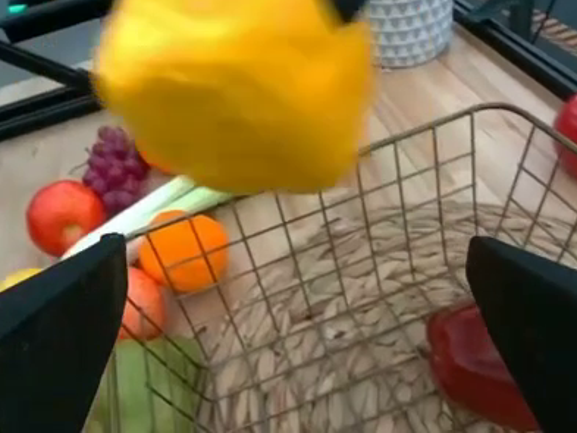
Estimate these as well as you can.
### Hey, how wide's the red apple at column 66, row 215 in cm?
6.9 cm

### For the dark red vegetable and the red apple at column 66, row 215, which is farther from the camera?
The red apple

